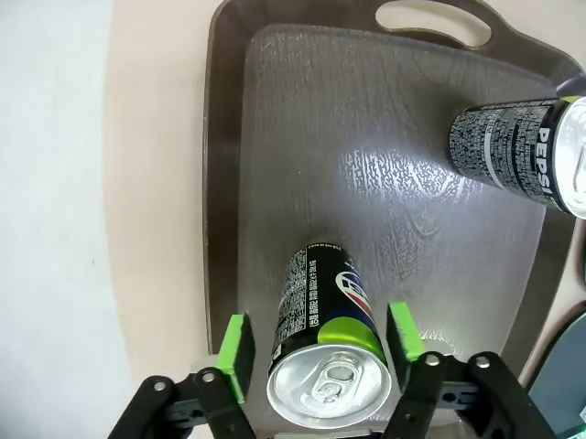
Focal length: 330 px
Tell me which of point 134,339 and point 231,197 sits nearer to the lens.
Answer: point 231,197
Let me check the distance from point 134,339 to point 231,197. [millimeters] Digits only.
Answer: 172
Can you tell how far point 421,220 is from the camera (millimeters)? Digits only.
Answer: 228
